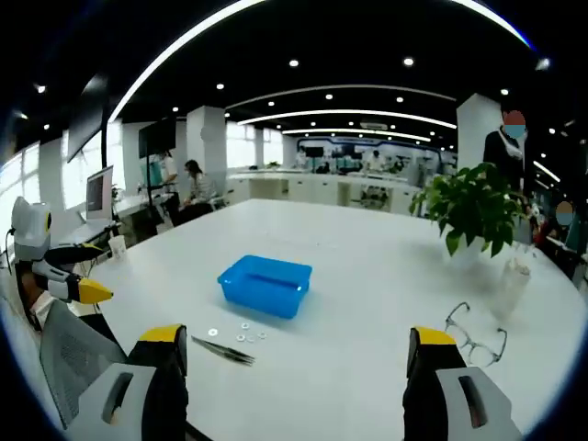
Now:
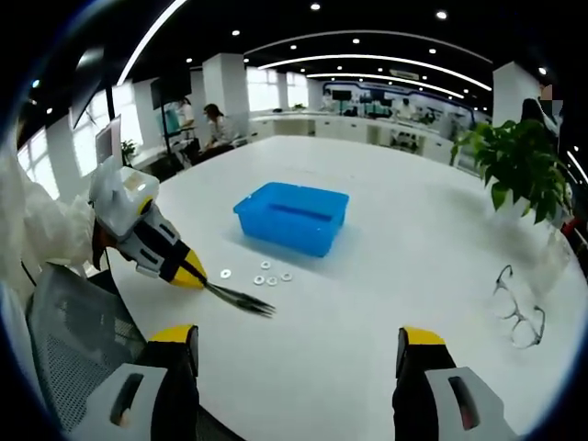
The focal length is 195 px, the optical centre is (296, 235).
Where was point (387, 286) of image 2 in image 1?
[346, 338]
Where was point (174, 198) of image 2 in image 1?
[159, 259]
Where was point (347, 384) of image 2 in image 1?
[317, 412]
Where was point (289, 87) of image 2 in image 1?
[266, 144]
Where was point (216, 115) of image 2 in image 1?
[196, 172]
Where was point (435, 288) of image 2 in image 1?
[390, 335]
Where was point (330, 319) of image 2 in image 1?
[299, 366]
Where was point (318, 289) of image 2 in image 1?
[289, 344]
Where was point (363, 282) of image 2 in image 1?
[326, 336]
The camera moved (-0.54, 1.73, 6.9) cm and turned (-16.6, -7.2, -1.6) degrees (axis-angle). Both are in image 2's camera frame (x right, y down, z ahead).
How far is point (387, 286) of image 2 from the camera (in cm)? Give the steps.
Same point in image 1: (346, 338)
Lens distortion: too large to triangulate
Estimated depth ≈ 23.5 cm
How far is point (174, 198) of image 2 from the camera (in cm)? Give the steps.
Same point in image 1: (159, 259)
Lens distortion: too large to triangulate
Estimated depth ≈ 48.6 cm
